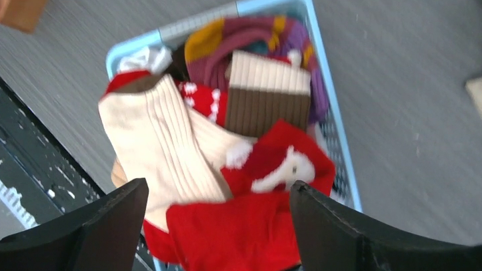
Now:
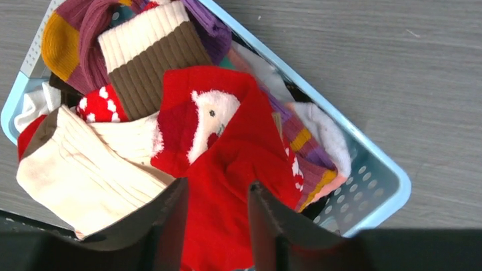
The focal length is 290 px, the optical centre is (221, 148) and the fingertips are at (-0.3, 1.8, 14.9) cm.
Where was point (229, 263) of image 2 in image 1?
out of view
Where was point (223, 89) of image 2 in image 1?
[311, 159]
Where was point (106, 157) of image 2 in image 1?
[186, 139]
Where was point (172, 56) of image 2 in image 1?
[285, 110]
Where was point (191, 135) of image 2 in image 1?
[267, 172]
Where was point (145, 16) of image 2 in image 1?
[280, 68]
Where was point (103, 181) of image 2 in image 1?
[168, 154]
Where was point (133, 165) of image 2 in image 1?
[204, 160]
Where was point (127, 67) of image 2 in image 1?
[247, 92]
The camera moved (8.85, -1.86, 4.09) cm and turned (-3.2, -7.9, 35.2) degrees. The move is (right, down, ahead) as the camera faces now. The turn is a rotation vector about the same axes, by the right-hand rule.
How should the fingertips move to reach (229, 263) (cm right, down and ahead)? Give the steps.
In image 1: out of view, so can't triangulate
Estimated depth ≈ 21.5 cm
Right of the camera = (x − centre x) × depth / focal length = (229 − 221) × 21.5 / 290 = 0.6 cm
Down from the camera = (y − centre y) × depth / focal length = (263 − 148) × 21.5 / 290 = 8.5 cm
Offset = (right, down, depth) − fingertips = (0.6, 8.5, 21.5) − (-0.3, 1.8, 14.9) = (0.9, 6.7, 6.6) cm
If I closed now, would that point be between the fingertips? no
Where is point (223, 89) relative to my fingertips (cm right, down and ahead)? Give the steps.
In image 1: (311, 159)
Lens distortion: small
Without the rotation = (311, 159) rotated by (3.2, 7.9, -35.2) degrees = (339, 75)
Disparity in x = 339 − 223 = 116 px
Pixels from centre = 339 − 221 = 118 px
Depth = (focal length × move right − pixels from centre × move ahead) / disparity = (290 × 8.85 − 118 × 4.09) / 116 = (2566.5 − 482.62) / 116 = 2083.88 / 116 = 18.0 cm
Right of the camera = (x − centre x) × depth / focal length = (223 − 221) × 18.0 / 290 = 0.1 cm
Down from the camera = (y − centre y) × depth / focal length = (89 − 148) × 18.0 / 290 = -3.7 cm
Offset = (right, down, depth) − fingertips = (0.1, -3.7, 18.0) − (-0.3, 1.8, 14.9) = (0.4, -5.5, 3.1) cm
If I closed now, would that point be between the fingertips? no
